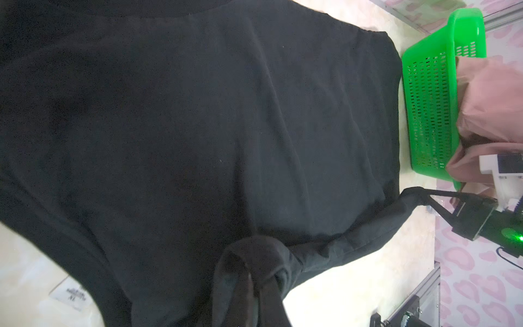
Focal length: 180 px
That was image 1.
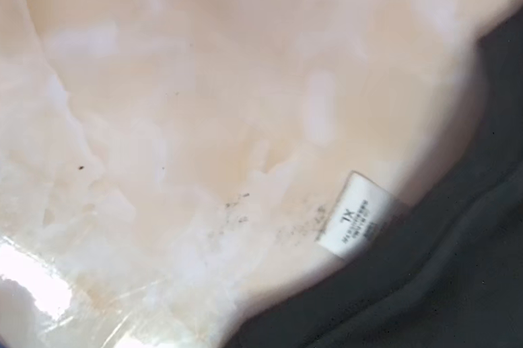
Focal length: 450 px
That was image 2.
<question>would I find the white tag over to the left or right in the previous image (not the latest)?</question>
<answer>left</answer>
